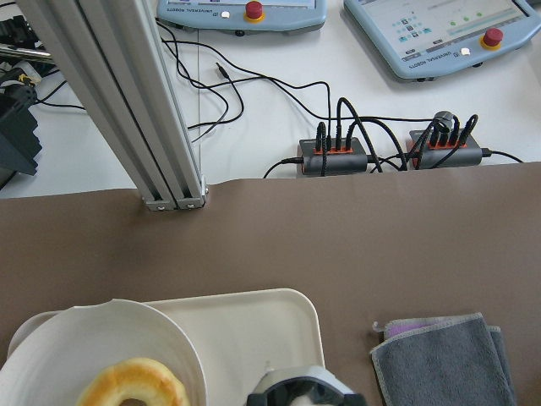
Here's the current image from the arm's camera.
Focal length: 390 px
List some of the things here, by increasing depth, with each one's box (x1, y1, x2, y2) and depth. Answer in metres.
aluminum profile post: [18, 0, 206, 211]; 0.238 m
bagel: [77, 358, 190, 406]; 0.352 m
white bowl: [0, 299, 207, 406]; 0.380 m
gray cloth: [370, 313, 516, 406]; 0.390 m
beige tray: [8, 288, 325, 406]; 0.399 m

